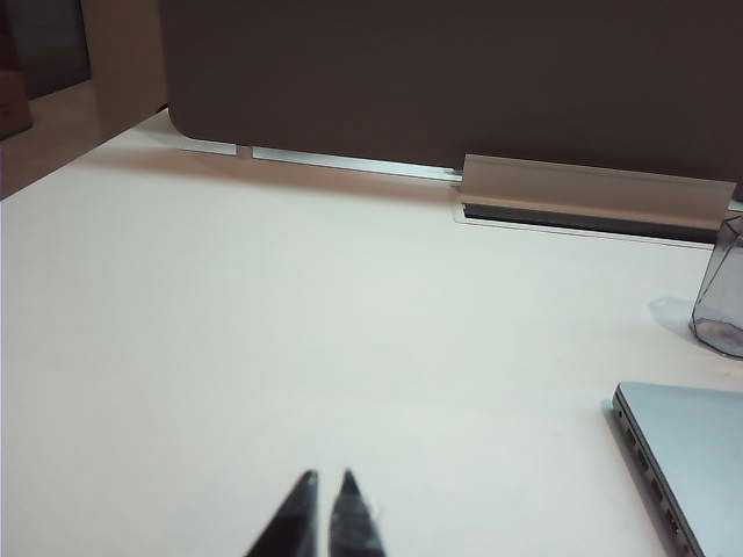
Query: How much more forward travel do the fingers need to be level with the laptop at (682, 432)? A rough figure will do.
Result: 18 cm
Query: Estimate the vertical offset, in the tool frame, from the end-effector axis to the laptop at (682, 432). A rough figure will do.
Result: Down by 17 cm
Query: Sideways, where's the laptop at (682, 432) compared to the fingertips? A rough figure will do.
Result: Right by 20 cm
